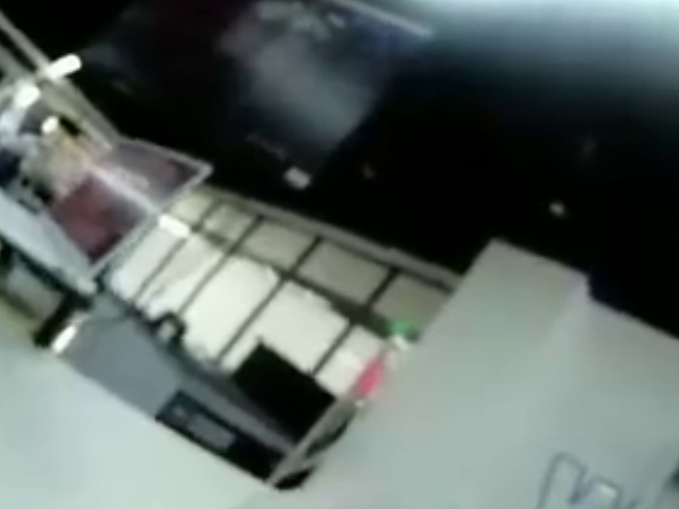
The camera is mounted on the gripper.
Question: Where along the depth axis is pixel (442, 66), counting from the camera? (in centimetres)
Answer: 273.6 centimetres

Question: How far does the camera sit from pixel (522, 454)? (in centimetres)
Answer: 252.5 centimetres

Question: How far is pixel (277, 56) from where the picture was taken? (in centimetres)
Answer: 79.4 centimetres

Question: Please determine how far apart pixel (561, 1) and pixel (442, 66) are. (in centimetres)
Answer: 89.1 centimetres

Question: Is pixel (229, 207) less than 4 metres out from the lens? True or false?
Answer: False

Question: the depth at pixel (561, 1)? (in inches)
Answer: 76.9 inches

